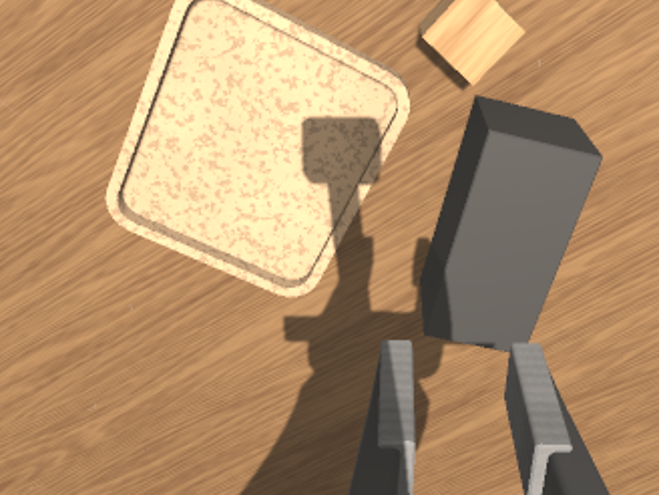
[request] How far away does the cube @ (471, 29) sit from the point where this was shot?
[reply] 30.0 centimeters
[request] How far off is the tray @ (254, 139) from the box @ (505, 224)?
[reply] 13.6 centimeters
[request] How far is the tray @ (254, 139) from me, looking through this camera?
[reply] 36.3 centimeters
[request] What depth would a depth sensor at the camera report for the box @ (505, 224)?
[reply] 31.4 centimeters
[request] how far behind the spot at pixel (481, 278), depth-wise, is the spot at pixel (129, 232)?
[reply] 6.9 centimeters
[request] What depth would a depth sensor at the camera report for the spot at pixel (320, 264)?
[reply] 38.3 centimeters
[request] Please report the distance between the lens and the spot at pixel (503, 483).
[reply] 46.6 centimeters
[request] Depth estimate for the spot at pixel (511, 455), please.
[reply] 45.4 centimeters
